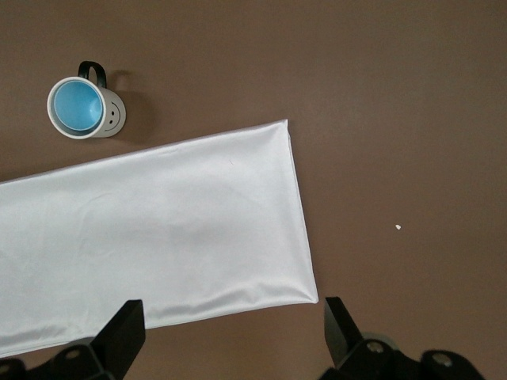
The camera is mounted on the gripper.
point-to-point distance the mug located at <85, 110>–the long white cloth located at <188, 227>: 26.8 cm
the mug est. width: 10.4 cm
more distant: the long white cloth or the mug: the long white cloth
